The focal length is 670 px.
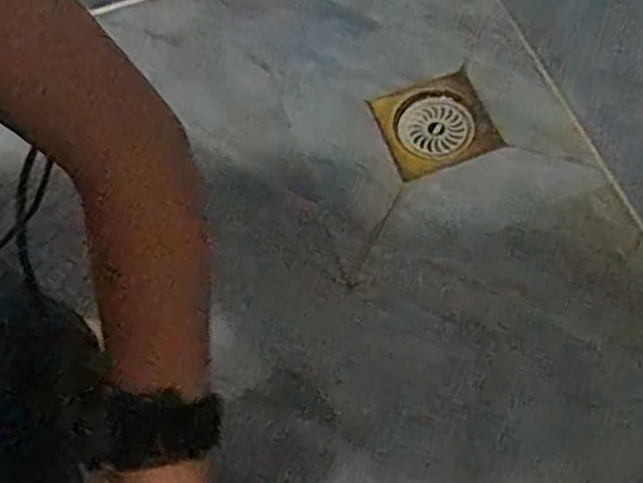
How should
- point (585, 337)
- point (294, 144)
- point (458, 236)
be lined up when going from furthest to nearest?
point (294, 144) > point (458, 236) > point (585, 337)

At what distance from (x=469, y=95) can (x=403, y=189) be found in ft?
0.40

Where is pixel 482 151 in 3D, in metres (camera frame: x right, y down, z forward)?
(0.147, -0.083, 0.600)

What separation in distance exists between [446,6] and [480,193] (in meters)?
0.25

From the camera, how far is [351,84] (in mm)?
642

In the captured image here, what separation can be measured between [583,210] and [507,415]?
180 mm

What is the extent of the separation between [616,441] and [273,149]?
0.38 m

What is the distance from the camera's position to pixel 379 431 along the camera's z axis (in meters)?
0.49

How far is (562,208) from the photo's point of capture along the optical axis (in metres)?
0.54

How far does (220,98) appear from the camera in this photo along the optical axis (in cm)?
65.3

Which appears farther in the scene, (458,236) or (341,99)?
(341,99)

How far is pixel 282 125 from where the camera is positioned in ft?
2.06

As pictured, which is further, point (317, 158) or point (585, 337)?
point (317, 158)

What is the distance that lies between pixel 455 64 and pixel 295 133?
0.17 meters

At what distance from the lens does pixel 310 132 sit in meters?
0.62

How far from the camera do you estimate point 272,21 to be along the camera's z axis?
0.70 m

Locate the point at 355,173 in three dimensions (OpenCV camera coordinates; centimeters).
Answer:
(3.2, -6.2, 60.7)

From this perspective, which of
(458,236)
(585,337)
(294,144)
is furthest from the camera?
(294,144)

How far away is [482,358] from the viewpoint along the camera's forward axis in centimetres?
51.0

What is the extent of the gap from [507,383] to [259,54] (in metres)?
0.39

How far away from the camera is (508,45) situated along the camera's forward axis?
0.63 m

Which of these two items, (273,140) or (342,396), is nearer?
(342,396)

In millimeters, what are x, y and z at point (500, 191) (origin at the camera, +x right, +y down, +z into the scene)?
(155, -43, 566)
